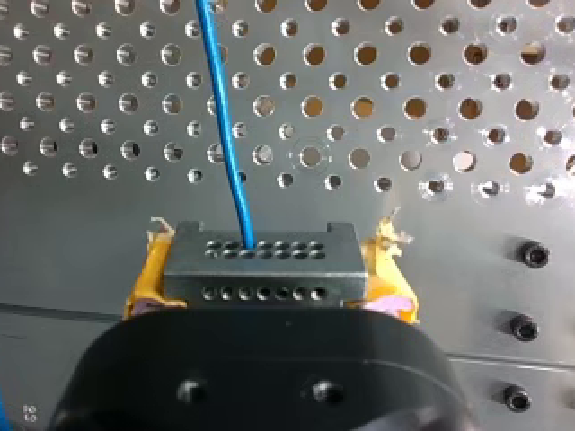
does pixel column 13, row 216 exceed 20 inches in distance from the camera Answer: No.
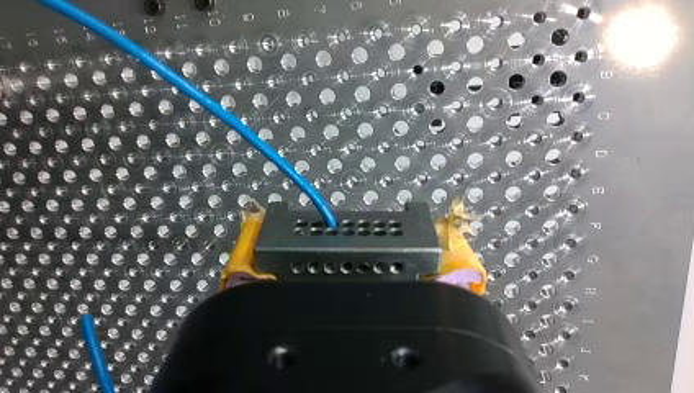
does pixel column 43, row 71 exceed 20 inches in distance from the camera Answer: No.
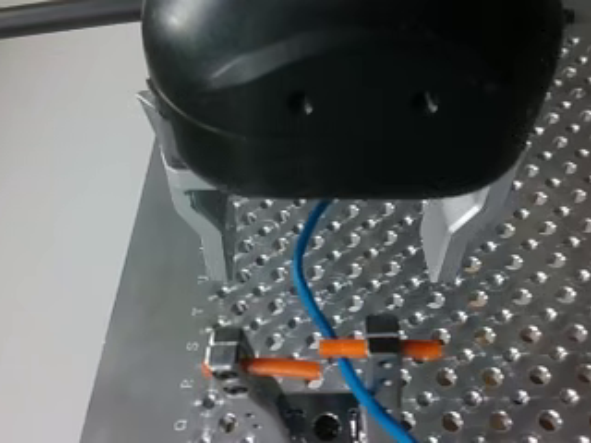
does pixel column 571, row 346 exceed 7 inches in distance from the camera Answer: Yes.
